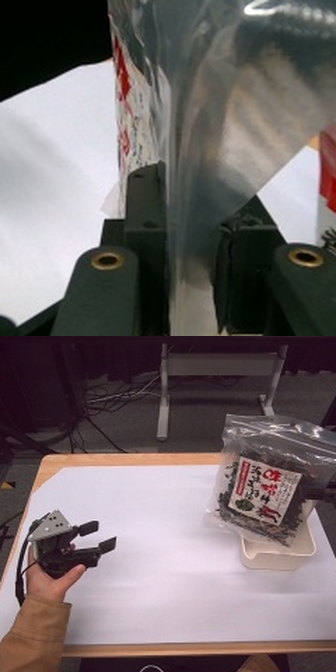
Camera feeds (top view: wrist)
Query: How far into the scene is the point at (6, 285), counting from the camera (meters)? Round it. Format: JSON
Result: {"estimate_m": 0.41}
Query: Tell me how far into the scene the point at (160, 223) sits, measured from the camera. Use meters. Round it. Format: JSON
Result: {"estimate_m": 0.08}
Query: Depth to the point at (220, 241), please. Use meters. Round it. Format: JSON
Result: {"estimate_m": 0.09}
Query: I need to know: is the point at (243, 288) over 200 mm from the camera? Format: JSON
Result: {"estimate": false}
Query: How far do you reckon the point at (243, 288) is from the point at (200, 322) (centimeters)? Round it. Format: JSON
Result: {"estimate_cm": 2}
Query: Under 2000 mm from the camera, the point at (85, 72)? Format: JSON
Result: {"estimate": true}
